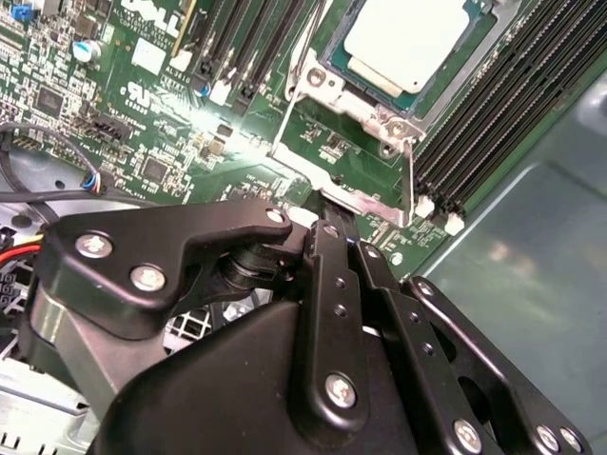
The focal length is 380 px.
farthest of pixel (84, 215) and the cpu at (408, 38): cpu at (408, 38)
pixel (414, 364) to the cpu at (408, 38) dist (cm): 14
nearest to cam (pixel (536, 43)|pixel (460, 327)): pixel (460, 327)
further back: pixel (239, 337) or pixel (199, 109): pixel (199, 109)
